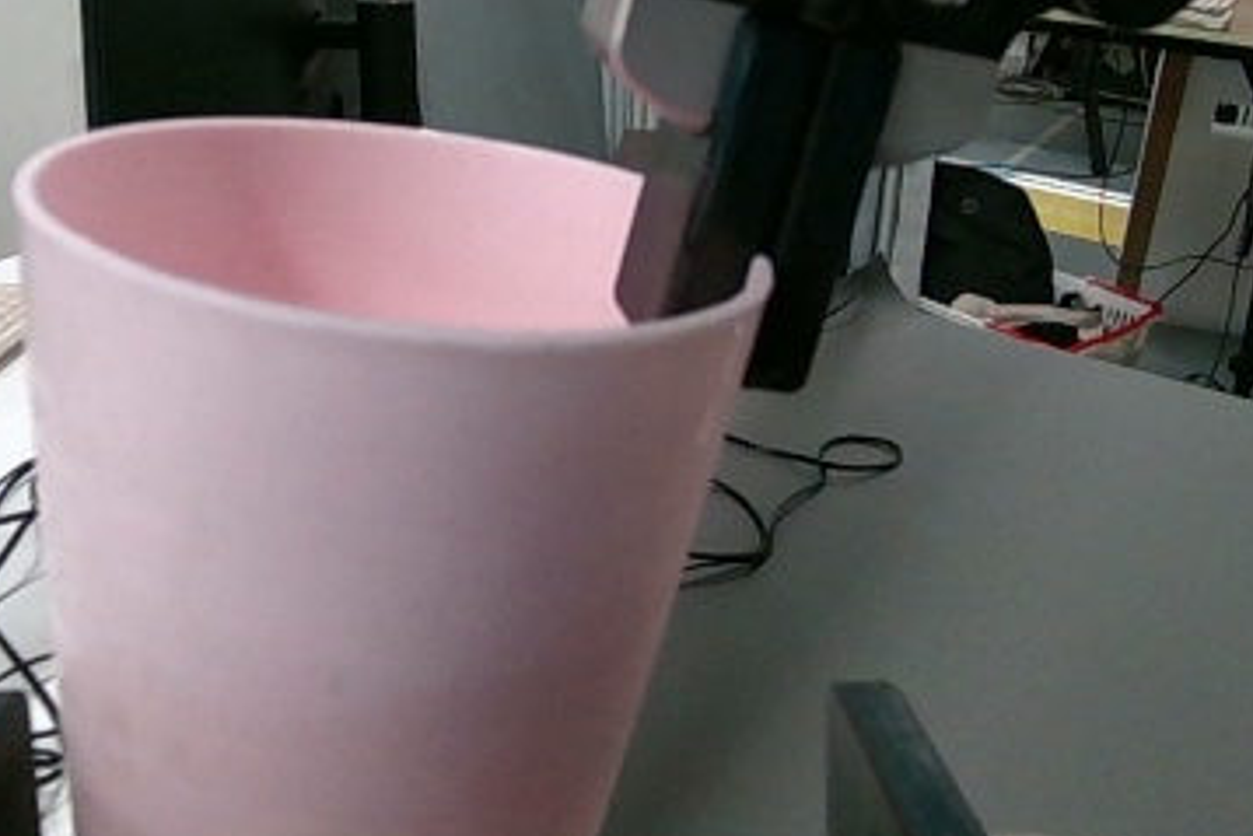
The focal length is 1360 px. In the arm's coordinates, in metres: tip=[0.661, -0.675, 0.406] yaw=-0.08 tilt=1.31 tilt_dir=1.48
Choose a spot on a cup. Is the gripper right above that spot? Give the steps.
Cup: pixel (376, 669)
Spot straight below the gripper: (437, 806)
Offset right in the picture ≈ -0.006 m
Offset up in the picture ≈ -0.007 m, after correcting for the viewing angle (in raw pixels, the point is above the landing spot)
Picture right, in the arm's axes = (cos(yaw), sin(yaw)) = (cos(-0.08), sin(-0.08)) = (0.997, -0.080)
Picture up, in the arm's axes = (-sin(yaw), cos(yaw)) = (0.080, 0.997)
Move = offset right × picture right + offset up × picture up = -0.006 × (0.997, -0.080) + (-0.007) × (0.080, 0.997) = (-0.007, -0.006) m
New position = tip + move = (0.661, -0.675) + (-0.007, -0.006) = (0.654, -0.681) m
Length of the move = √((-0.007)² + (-0.006)²) = 0.009 m
Lined up (within 0.02 m)? 0.009 < 0.02, so yes
